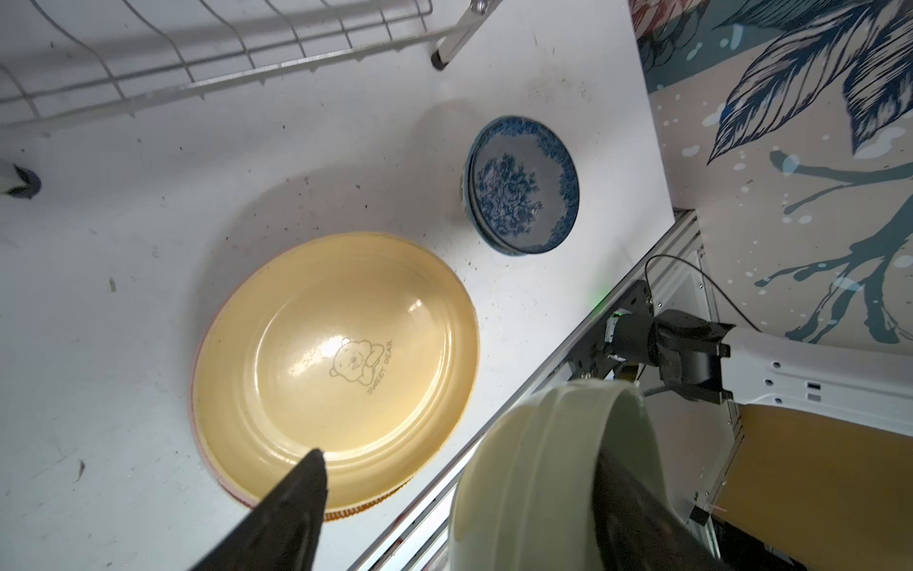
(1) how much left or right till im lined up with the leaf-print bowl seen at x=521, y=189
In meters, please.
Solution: Right: 0.075m
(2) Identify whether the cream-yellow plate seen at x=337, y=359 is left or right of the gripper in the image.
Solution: Left
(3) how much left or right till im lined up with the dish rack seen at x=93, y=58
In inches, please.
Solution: Left: 8.6in
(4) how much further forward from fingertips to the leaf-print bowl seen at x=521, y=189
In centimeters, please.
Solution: 28.4cm
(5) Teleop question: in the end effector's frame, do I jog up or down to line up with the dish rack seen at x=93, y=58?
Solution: Up
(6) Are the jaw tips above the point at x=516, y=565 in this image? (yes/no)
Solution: Yes
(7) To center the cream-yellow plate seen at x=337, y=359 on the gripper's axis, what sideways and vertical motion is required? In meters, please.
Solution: Left: 0.088m, down: 0.076m
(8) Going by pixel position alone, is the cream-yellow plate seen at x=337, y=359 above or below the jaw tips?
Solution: Above
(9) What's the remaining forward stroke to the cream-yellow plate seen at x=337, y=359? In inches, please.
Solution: 5.3in
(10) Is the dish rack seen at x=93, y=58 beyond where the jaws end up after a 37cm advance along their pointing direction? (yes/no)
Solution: No
